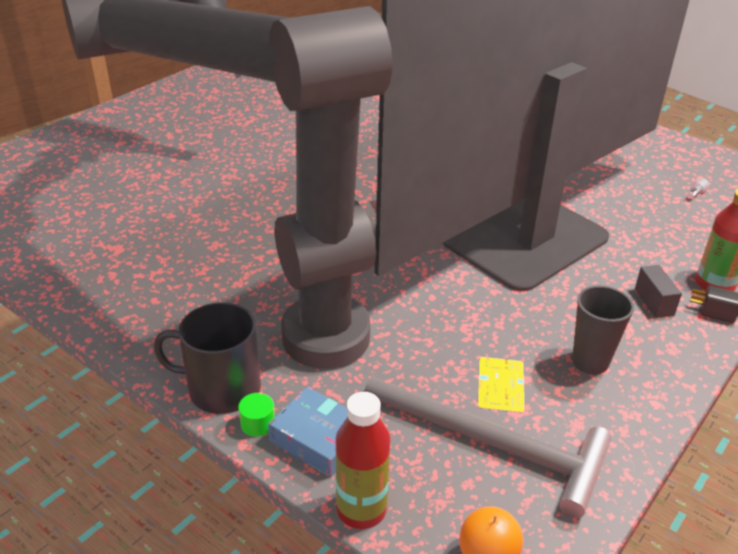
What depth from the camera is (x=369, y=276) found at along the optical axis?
1.151m

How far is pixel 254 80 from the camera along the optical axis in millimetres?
1659

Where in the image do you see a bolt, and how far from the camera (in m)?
[698,187], 1.326 m

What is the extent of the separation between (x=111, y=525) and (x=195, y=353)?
1.225 m

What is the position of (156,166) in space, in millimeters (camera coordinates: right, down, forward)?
(-365, -189, 1382)

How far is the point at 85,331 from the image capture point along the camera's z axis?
3.441 feet

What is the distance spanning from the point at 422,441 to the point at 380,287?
28.1cm

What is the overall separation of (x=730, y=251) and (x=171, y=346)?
29.69 inches

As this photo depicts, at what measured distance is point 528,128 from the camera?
107.7cm

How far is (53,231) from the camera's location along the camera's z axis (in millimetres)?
1226

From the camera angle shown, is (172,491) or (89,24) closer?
(89,24)

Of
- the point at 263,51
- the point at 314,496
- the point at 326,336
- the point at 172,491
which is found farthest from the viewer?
the point at 172,491

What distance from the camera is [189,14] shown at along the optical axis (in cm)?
87.7

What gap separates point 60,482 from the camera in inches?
79.27

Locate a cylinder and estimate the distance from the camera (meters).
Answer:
[255,414], 0.902 meters

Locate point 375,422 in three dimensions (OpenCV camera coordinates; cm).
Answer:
(0.6, 13.6, 75.2)

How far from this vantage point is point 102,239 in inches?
47.68

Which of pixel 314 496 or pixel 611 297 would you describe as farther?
pixel 611 297

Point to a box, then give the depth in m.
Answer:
(309,429), 0.886 m

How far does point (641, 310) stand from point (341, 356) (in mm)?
425
